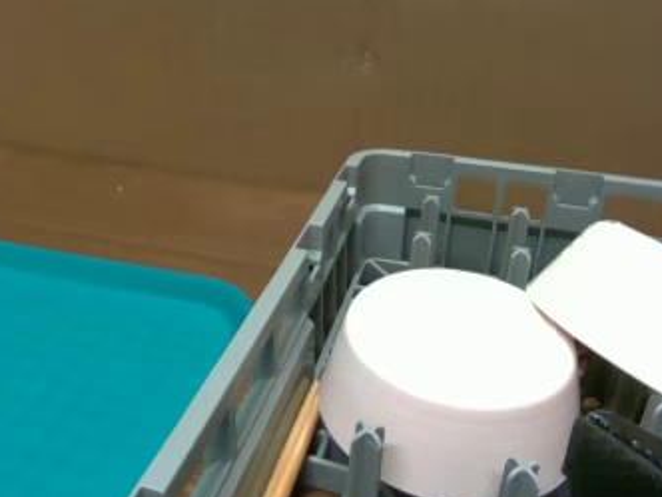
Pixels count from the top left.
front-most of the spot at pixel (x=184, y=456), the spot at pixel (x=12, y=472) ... the spot at pixel (x=184, y=456)
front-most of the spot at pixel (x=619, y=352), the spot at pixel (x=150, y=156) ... the spot at pixel (x=619, y=352)
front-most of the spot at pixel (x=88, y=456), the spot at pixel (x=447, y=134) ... the spot at pixel (x=88, y=456)
